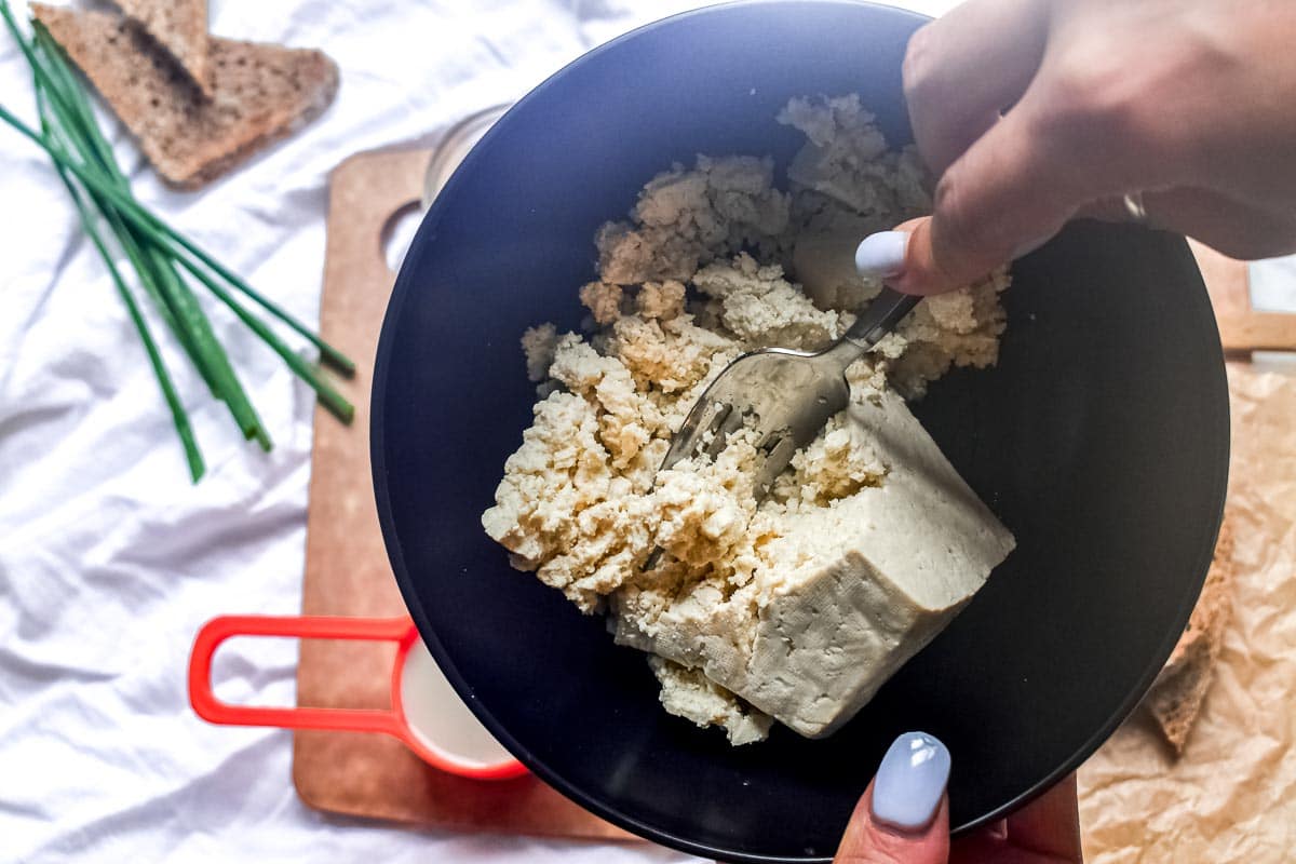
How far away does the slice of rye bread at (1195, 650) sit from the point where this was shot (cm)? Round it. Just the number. 38
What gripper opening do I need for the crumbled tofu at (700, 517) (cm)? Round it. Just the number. 10
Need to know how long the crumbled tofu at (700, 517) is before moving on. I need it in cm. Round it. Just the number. 16
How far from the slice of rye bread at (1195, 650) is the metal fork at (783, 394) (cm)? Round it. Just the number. 14
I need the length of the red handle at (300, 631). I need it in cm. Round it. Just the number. 6
